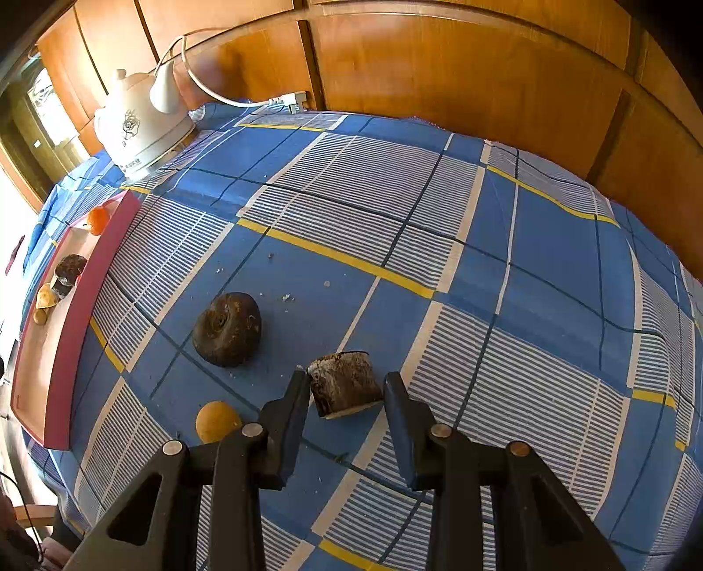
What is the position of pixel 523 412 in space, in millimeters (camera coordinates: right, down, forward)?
(99, 59, 119)

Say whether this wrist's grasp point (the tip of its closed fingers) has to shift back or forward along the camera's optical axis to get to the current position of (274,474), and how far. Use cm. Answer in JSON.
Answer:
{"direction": "back", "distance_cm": 6.5}

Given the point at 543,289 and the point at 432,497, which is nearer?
the point at 432,497

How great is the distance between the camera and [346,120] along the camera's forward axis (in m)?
0.266

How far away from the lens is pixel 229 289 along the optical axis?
0.575 feet

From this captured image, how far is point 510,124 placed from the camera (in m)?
0.214

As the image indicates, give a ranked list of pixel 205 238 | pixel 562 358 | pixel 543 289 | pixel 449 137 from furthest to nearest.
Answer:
pixel 449 137
pixel 205 238
pixel 543 289
pixel 562 358

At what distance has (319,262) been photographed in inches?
6.95

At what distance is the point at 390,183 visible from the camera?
0.204m

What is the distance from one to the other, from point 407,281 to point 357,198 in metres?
0.083

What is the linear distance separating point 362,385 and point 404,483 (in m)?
0.059

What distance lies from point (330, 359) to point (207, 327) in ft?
0.249

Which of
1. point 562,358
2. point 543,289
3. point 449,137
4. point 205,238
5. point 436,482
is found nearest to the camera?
point 436,482

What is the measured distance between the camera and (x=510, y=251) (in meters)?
0.164

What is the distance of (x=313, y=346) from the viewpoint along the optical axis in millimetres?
151

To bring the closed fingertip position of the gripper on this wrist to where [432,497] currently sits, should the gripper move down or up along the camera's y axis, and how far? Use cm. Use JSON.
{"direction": "down", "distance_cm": 5.9}

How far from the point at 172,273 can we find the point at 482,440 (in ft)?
0.809

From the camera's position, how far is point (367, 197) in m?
0.199

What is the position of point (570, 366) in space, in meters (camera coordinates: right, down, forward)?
(0.141, 0.038, 0.123)

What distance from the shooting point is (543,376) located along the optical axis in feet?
0.411

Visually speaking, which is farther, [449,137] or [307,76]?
[307,76]

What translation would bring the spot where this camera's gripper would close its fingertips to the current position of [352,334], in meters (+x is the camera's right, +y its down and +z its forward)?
(0.003, -0.021, 0.023)

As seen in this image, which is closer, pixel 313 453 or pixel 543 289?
pixel 313 453

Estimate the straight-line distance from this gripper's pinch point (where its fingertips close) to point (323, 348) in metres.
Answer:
0.028

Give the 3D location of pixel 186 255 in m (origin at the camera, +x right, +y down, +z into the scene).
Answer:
(-0.134, -0.043, 0.196)

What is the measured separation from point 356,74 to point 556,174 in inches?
10.52
